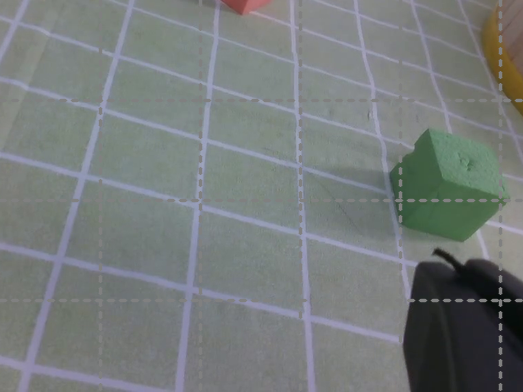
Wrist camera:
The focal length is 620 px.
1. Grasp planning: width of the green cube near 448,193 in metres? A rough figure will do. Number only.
0.05
